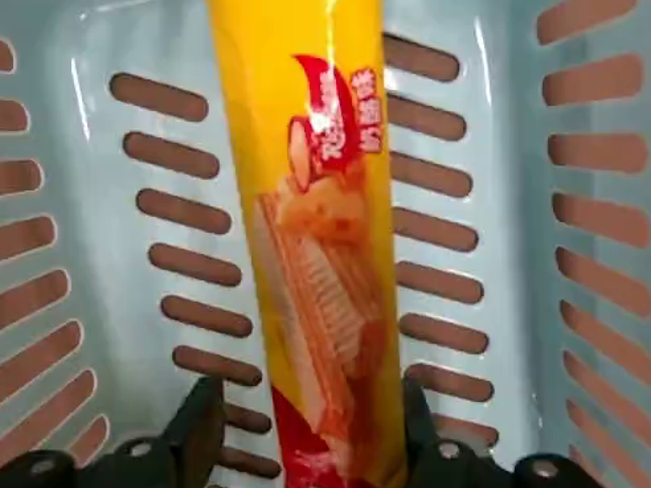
The scene depth at the spot at x=217, y=131 is 0.193 meters.
The estimated depth of the yellow-orange snack at x=308, y=216 from the camera is 0.096 meters.
Measured from the camera, the spot at x=17, y=336 is 0.159 meters away.
When the spot at x=281, y=20 and the spot at x=66, y=115 are compared by camera distance, the farther is the spot at x=66, y=115.
From the look of it, the spot at x=520, y=230 is 0.194 meters from the camera.
